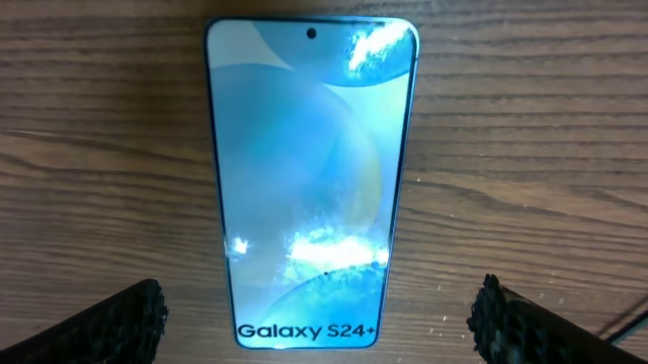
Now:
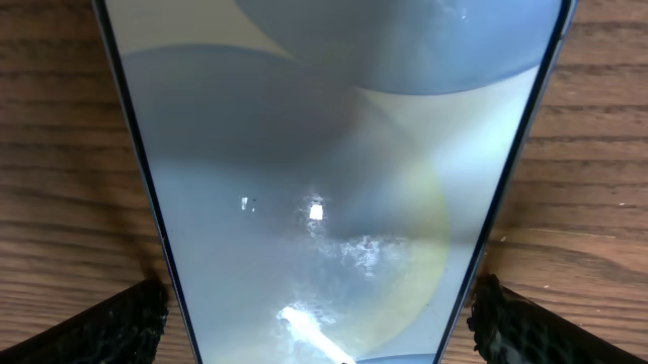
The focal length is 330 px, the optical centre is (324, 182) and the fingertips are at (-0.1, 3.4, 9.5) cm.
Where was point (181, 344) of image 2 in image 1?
[215, 269]
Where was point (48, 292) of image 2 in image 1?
[132, 225]
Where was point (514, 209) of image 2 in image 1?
[421, 159]
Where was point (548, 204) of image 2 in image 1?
[439, 155]
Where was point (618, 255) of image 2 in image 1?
[489, 190]
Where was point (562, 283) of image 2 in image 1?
[460, 212]
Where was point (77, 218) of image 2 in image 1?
[162, 169]
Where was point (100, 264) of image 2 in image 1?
[170, 202]
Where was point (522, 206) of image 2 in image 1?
[425, 157]
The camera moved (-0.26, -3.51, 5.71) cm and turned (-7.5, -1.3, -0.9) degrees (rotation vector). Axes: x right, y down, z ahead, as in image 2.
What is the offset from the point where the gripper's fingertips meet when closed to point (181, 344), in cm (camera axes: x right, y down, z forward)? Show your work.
Match in image 1: (215, 269)
Lens distortion: small
Corrected for the turn = (215, 269) rotated by (7.5, 1.3, 0.9) degrees = (225, 222)
Shift in y = 222 - 344 = -122 px
Pixels from centre = 222 - 182 = 40 px
Depth = (focal length * move down - pixels from centre * move ahead) / shift = (330 * (-3.51) - 40 * 5.71) / (-122) = (-1158.3 - 228.4) / (-122) = -1386.7 / (-122) = 11.4 cm
Right of the camera = (x - centre x) * depth / focal length = (181 - 324) * 11.4 / 330 = -4.9 cm
Down from the camera = (y - centre y) * depth / focal length = (344 - 182) * 11.4 / 330 = 5.6 cm
Offset = (right, down, depth) - fingertips = (-4.9, 5.6, 11.4) - (-0.1, 3.4, 9.5) = (-4.8, 2.2, 1.9) cm
Would the fingertips close on that exact spot? no
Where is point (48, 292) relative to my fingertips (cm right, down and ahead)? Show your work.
Match in image 1: (132, 225)
Lens distortion: small
Corrected for the turn = (132, 225) rotated by (7.5, 1.3, 0.9) degrees = (143, 178)
Shift in y = 178 - 292 = -114 px
Pixels from centre = 178 - 182 = -4 px
Depth = (focal length * move down - pixels from centre * move ahead) / shift = (330 * (-3.51) - (-4) * 5.71) / (-114) = (-1158.3 - (-22.84)) / (-114) = -1135.46 / (-114) = 10.0 cm
Right of the camera: about -8.5 cm
Down from the camera: about 3.4 cm
Offset = (right, down, depth) - fingertips = (-8.5, 3.4, 10.0) - (-0.1, 3.4, 9.5) = (-8.4, 0.0, 0.5) cm
Would the fingertips close on that exact spot? no
